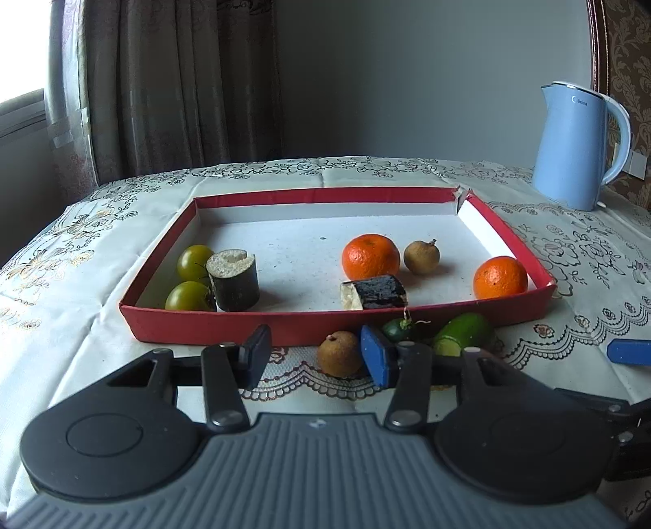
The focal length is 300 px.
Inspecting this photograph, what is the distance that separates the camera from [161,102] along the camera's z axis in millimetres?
640

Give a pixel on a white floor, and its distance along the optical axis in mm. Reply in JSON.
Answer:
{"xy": [291, 264], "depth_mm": 257}

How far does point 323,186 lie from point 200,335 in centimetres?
30.4

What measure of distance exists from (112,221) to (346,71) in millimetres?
993

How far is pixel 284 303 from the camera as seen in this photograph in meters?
0.216

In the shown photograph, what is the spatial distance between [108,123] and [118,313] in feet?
1.865

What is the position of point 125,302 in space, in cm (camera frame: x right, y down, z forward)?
(-12.7, 2.9, 17.0)

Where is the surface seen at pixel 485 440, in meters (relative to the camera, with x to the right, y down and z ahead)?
(0.035, 0.038, 0.047)

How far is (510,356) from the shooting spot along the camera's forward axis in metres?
0.165

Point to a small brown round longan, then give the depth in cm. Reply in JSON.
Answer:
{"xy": [339, 353], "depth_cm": 15.4}

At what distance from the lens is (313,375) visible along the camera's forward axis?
0.166m

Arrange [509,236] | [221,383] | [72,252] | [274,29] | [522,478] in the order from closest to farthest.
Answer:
1. [522,478]
2. [221,383]
3. [509,236]
4. [72,252]
5. [274,29]

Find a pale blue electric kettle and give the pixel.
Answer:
(569, 146)

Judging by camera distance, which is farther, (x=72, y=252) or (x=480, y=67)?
(x=480, y=67)

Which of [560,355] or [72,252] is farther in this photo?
[72,252]

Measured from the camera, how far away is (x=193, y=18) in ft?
1.995

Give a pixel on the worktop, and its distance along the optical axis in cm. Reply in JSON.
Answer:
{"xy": [81, 325], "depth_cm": 18.9}

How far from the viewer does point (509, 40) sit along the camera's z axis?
67.1 centimetres

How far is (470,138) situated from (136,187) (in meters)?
1.033

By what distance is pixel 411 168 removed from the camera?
20.50 inches

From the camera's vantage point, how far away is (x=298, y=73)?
106.2 centimetres
